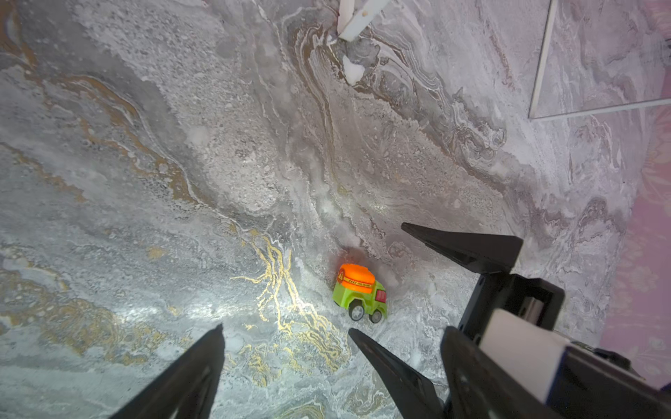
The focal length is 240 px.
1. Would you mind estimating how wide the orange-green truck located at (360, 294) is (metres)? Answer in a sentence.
In reality, the orange-green truck located at (360, 294) is 0.046 metres wide.
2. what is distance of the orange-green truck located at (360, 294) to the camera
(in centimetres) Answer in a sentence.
Seen from the camera, the orange-green truck located at (360, 294) lies at a depth of 19.4 centimetres.
